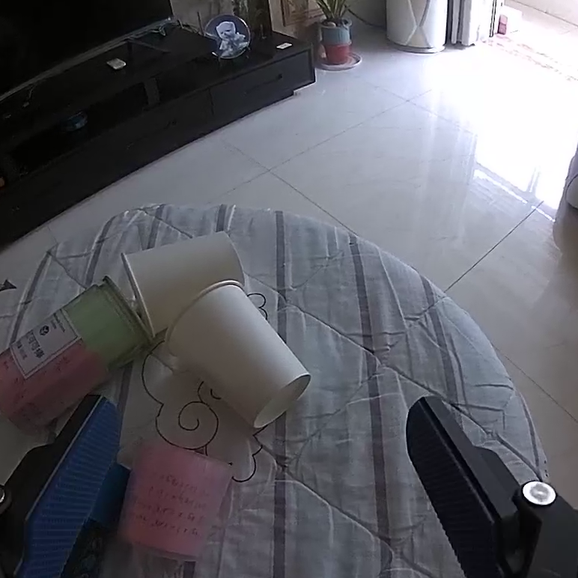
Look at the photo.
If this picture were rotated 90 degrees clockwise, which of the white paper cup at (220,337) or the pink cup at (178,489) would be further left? The pink cup
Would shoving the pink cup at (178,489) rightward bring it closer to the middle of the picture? Yes
